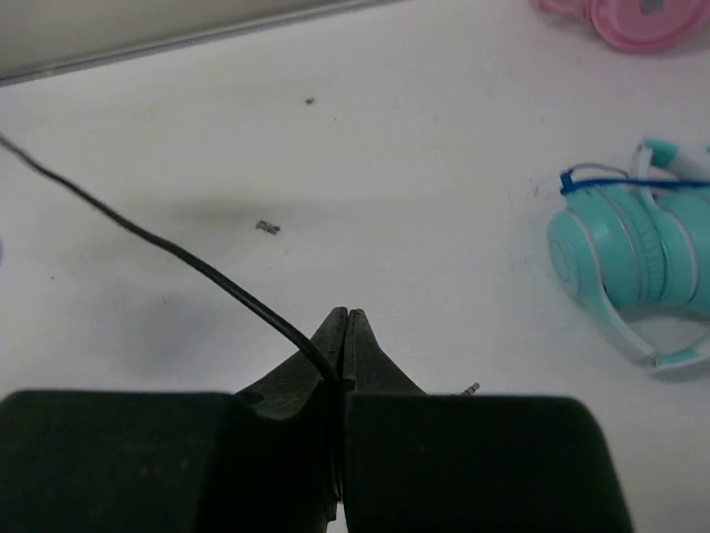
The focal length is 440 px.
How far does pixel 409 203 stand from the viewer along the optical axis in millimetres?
417

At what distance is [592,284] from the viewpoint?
0.290m

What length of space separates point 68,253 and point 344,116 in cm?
36.3

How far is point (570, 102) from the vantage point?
0.416m

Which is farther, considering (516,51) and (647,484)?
(516,51)

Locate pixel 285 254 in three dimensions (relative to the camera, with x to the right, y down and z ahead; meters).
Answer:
(-0.078, -0.008, 0.430)

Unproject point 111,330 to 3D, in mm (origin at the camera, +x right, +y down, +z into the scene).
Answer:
(-263, 69, 447)

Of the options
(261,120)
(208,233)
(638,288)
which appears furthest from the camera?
(261,120)

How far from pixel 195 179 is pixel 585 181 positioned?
1.334ft

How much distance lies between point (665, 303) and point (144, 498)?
0.342 m

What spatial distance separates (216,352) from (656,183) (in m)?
0.384

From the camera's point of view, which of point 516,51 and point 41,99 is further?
point 41,99

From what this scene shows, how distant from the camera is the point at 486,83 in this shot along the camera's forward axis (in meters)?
0.452

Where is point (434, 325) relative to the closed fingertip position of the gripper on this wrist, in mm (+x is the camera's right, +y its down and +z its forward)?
(64, 33, 213)

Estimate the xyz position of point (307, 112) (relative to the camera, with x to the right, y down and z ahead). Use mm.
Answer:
(-66, -174, 503)

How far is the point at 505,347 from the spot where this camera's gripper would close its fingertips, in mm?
229

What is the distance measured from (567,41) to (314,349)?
48.1 centimetres

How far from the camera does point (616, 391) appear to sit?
1.011ft

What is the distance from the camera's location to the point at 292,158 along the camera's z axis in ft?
1.575

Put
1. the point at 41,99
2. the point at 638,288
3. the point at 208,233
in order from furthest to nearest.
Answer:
the point at 41,99, the point at 208,233, the point at 638,288

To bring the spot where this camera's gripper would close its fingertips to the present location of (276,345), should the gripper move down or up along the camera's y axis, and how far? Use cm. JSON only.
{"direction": "down", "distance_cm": 5.5}

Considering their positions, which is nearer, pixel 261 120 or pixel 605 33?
pixel 605 33

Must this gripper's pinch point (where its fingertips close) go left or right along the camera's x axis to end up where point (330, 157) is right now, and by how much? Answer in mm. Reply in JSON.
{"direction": "left", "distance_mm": 31}

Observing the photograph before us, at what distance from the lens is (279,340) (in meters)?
0.393

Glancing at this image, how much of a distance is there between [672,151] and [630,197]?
0.203ft

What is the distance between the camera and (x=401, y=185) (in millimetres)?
428

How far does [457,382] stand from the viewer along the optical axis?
33.9 centimetres
